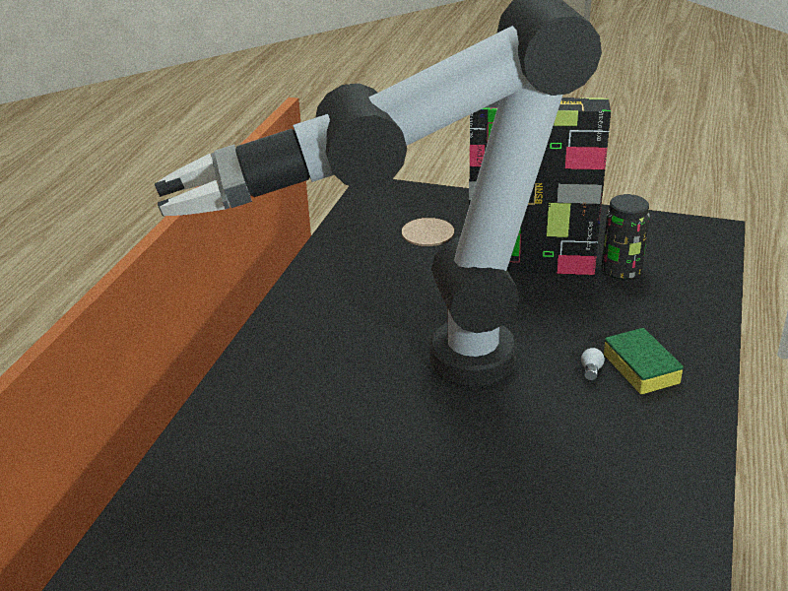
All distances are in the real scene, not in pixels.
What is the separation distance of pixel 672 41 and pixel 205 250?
317.7 centimetres

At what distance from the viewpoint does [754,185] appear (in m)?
3.039

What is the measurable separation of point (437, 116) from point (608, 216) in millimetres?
469

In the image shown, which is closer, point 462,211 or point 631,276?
point 631,276

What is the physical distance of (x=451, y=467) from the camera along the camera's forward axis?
117.3 centimetres

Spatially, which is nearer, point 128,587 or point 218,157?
point 128,587

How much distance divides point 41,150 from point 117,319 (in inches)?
92.42

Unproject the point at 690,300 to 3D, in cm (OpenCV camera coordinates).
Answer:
(44.7, 0.8, 145.1)

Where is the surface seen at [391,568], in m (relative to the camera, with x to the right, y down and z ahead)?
(-0.003, 0.297, 1.047)

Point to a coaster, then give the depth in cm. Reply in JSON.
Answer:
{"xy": [427, 231], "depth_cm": 163.7}

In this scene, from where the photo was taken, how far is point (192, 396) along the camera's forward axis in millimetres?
1300

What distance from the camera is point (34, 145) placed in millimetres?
3456

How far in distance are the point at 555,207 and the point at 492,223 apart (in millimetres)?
298

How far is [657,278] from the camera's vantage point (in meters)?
1.505

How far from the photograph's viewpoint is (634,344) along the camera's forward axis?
1317 millimetres

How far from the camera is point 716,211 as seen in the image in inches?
114.59

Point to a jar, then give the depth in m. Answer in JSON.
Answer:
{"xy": [625, 236], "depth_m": 1.457}

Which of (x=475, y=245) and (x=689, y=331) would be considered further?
(x=689, y=331)

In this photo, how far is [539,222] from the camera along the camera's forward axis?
1476 millimetres
